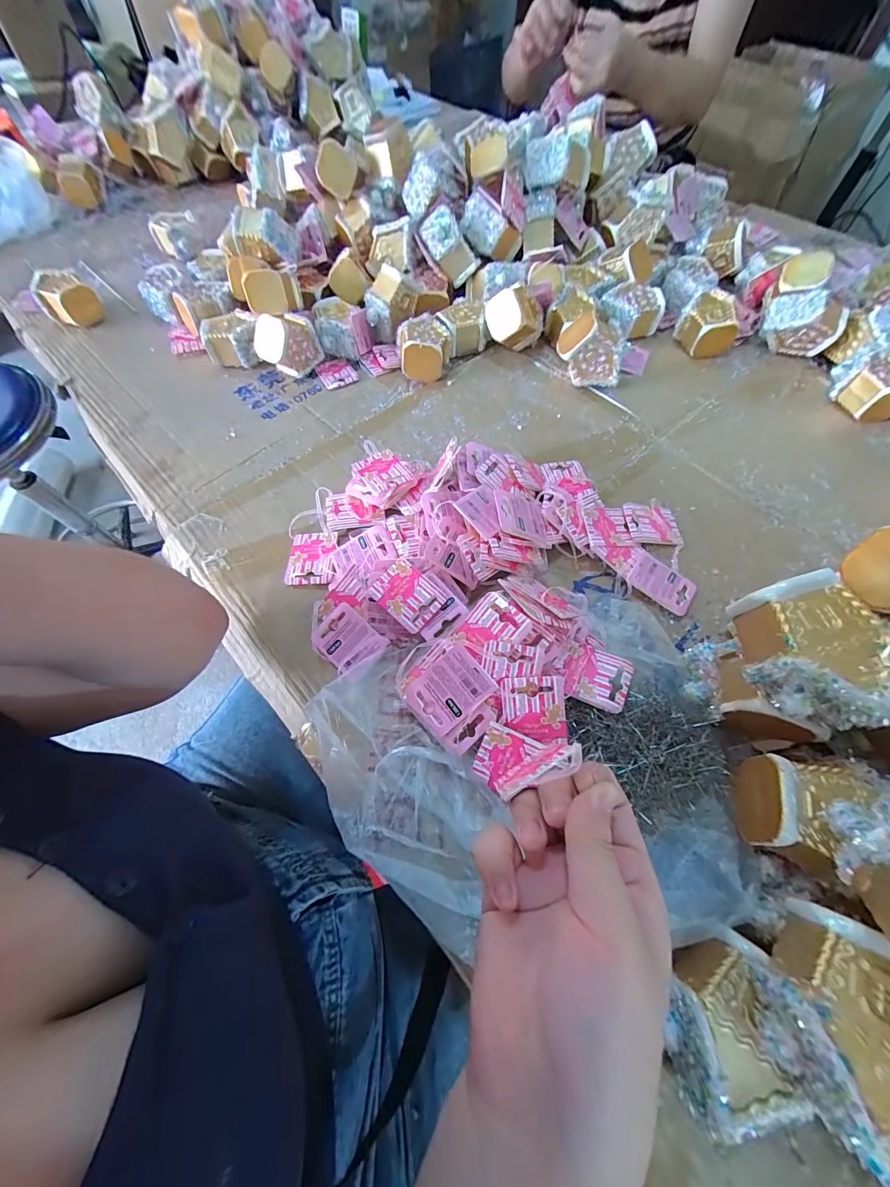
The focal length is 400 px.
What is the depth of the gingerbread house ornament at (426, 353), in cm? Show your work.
Edge pixels: (425, 313), (425, 384)
Real span ≈ 9.5 cm
Span in pixels = 384 - 313 = 71 px
Depth = focal length · real span / span in pixels = 400 · 9.5 / 71 = 53.5 cm
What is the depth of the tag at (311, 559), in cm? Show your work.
Edge pixels: (311, 532), (311, 586)
Real span ≈ 5.3 cm
Span in pixels = 586 - 532 = 54 px
Depth = focal length · real span / span in pixels = 400 · 5.3 / 54 = 39.3 cm
